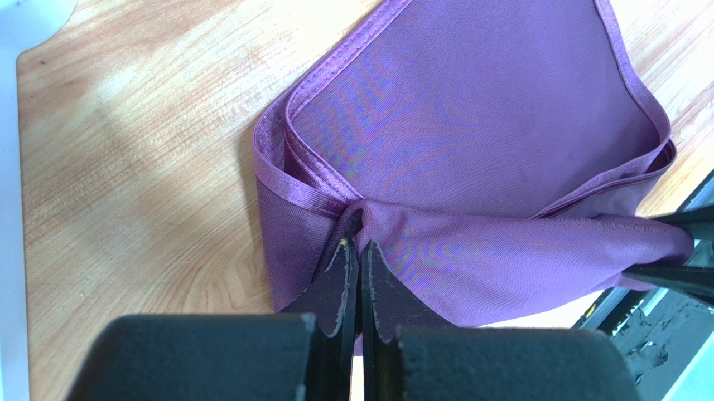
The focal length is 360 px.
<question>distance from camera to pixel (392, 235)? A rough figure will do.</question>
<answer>~6 in</answer>
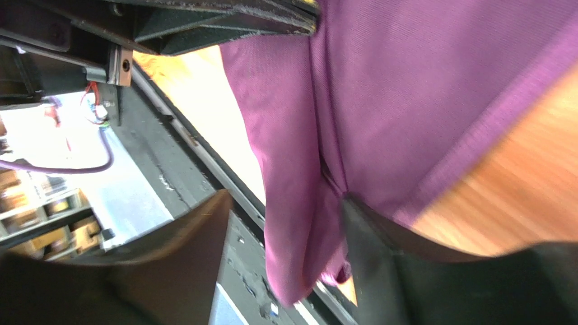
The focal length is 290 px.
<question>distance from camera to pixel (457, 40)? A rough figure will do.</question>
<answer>~4 in</answer>
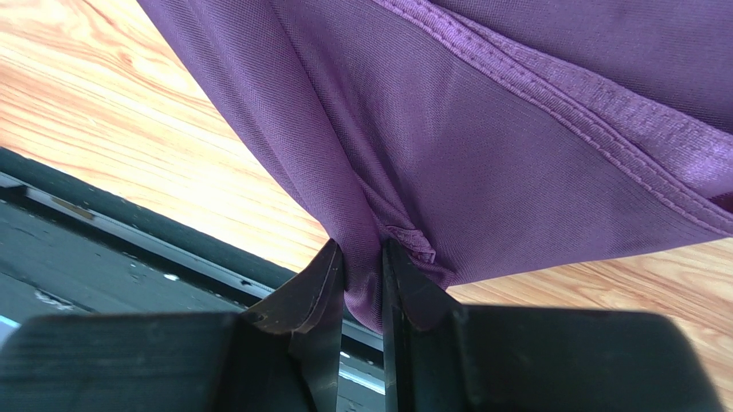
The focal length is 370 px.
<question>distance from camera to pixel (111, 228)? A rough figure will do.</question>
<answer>~9 in</answer>
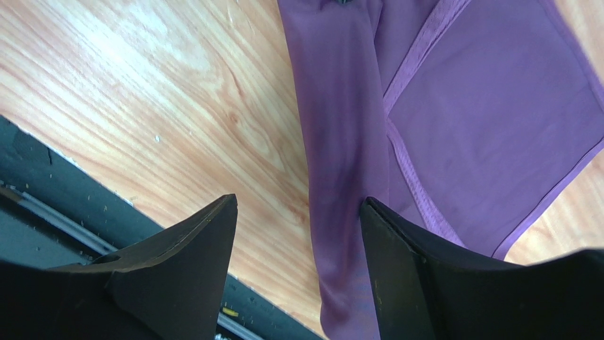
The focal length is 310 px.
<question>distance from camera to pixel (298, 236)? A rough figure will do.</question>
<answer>~8 in</answer>
